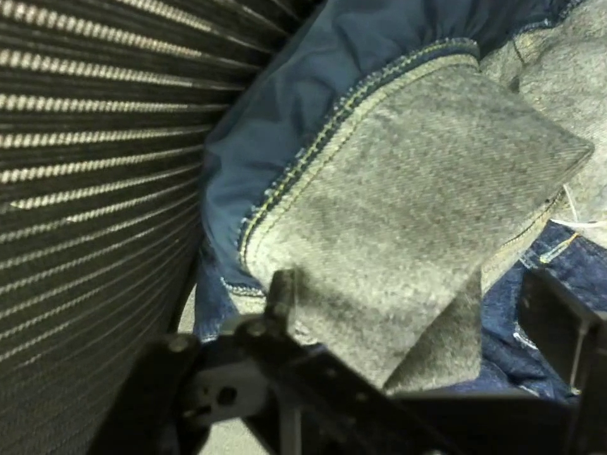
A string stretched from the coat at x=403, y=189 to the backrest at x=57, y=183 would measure 10.8 cm.
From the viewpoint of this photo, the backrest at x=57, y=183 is 13.9 cm away.
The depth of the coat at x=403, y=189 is 15.6 cm.
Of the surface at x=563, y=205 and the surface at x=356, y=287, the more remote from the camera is the surface at x=563, y=205.
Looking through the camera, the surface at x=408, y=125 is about 15.9 cm away.
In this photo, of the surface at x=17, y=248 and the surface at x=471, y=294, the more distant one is the surface at x=471, y=294.
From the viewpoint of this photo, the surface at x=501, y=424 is 8.6 cm away.
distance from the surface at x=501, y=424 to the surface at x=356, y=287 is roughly 7.7 cm
